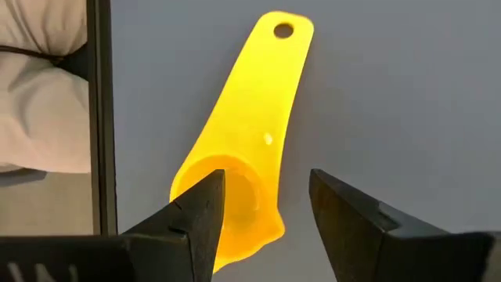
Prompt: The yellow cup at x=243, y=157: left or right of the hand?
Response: Left.

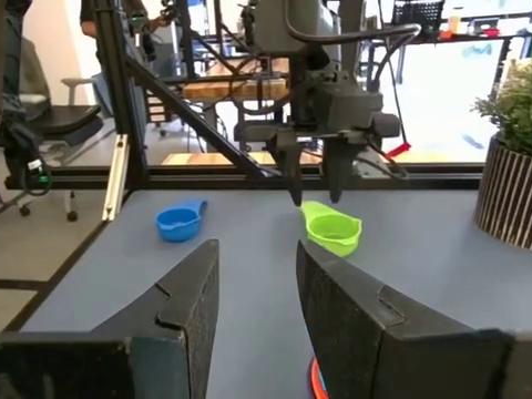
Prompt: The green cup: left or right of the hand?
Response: Right.

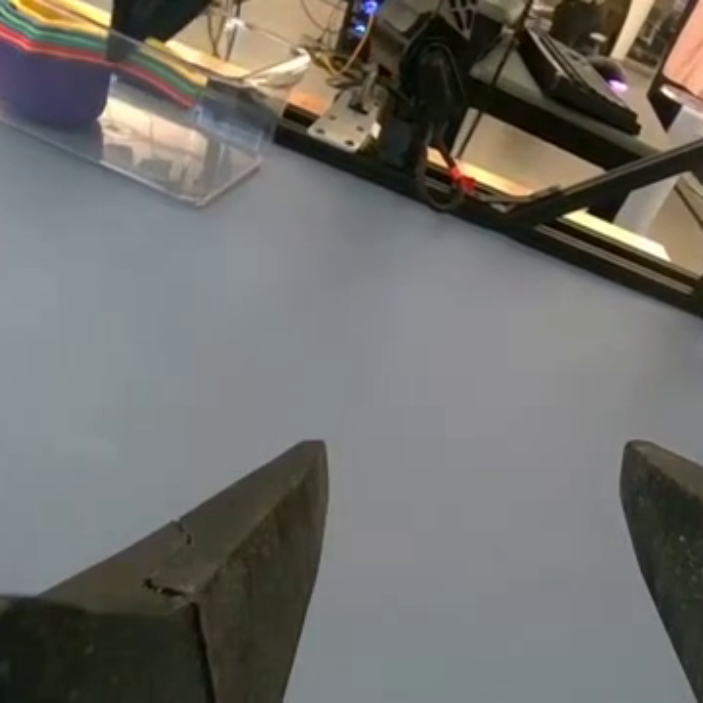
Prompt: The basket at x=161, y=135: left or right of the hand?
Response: Left.

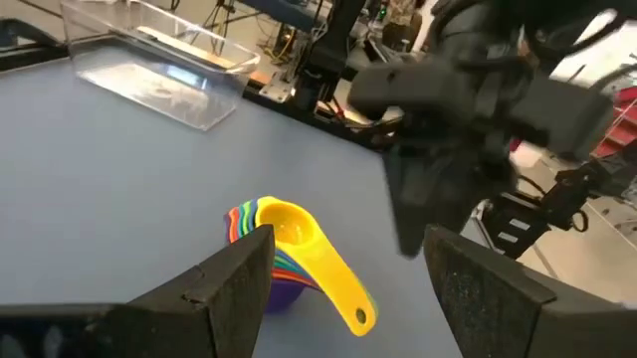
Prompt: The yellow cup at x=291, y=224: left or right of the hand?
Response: Left.

